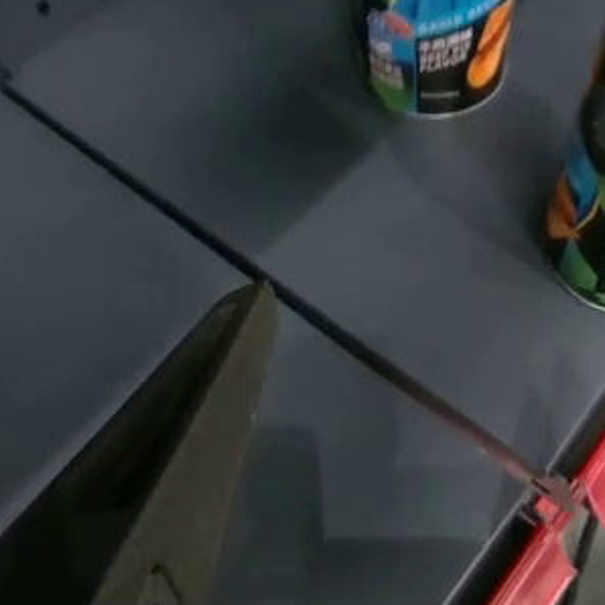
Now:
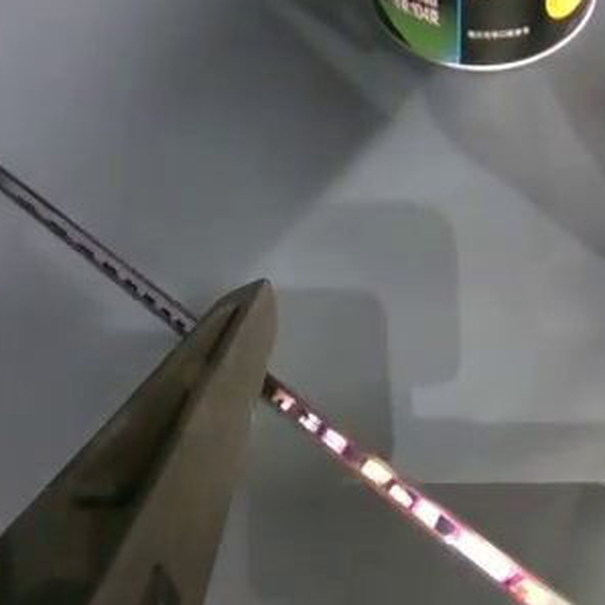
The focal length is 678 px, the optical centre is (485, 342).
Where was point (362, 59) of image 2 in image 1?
[351, 114]
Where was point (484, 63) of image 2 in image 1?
[432, 113]
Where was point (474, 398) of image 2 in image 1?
[411, 319]
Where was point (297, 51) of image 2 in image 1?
[308, 107]
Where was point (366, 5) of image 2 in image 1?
[355, 80]
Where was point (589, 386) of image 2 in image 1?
[486, 315]
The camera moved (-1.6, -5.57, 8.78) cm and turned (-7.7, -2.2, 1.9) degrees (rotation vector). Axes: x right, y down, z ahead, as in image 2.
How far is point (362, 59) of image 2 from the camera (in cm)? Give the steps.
Match in image 1: (351, 114)
Lens distortion: small
Without the rotation = (351, 114) rotated by (7.7, 2.2, -1.9) degrees = (362, 14)
Disparity in y = 14 - 59 = -45 px
Pixels from centre = 14 - 342 = -328 px
Depth = (focal length * move down - pixels from centre * move ahead) / disparity = (678 * (-5.57) - (-328) * 8.78) / (-45) = (-3776.46 - (-2879.84)) / (-45) = -896.62 / (-45) = 19.9 cm
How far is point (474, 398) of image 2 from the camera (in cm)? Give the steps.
Match in image 1: (411, 319)
Lens distortion: small
Without the rotation = (411, 319) rotated by (7.7, 2.2, -1.9) degrees = (434, 229)
Disparity in y = 229 - 398 = -169 px
Pixels from centre = 229 - 342 = -113 px
Depth = (focal length * move down - pixels from centre * move ahead) / disparity = (678 * (-5.57) - (-113) * 8.78) / (-169) = (-3776.46 - (-992.14)) / (-169) = -2784.32 / (-169) = 16.5 cm
